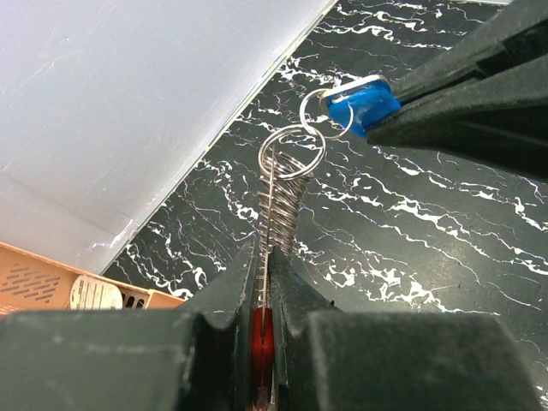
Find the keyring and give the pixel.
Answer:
(320, 156)

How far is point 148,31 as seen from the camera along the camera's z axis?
54.1 centimetres

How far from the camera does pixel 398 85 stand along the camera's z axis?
0.411 ft

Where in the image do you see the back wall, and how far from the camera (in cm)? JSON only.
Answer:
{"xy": [128, 103], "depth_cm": 56.8}

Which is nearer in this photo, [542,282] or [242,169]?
[542,282]

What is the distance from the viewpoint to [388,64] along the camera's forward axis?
592mm

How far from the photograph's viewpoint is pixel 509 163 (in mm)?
125

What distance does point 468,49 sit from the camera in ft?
0.342

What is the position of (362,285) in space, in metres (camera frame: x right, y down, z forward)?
(0.125, 0.102, 0.441)

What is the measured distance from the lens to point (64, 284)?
60.8cm

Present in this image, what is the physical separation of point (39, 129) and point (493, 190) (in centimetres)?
64.5

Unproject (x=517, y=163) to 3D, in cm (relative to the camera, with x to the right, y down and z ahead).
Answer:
(9.3, -1.7, 12.3)

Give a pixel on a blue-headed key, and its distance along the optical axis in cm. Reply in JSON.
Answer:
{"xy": [364, 103], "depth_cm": 11.8}

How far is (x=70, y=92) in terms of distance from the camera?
0.505 metres

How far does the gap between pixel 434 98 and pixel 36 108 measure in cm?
55.3

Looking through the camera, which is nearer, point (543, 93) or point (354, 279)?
point (543, 93)

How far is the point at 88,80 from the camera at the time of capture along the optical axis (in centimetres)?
51.4

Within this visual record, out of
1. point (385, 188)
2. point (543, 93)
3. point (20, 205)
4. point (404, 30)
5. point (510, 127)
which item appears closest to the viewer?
point (543, 93)

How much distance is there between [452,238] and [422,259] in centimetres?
4.6

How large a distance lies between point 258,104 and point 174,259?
0.348 m

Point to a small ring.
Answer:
(318, 107)
